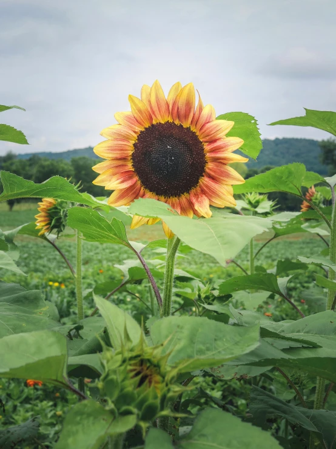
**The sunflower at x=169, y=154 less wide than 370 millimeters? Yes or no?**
yes

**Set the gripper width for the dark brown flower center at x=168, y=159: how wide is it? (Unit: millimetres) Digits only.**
80

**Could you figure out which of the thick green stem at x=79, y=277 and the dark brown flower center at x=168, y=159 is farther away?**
thick green stem

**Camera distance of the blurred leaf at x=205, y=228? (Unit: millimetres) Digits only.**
557

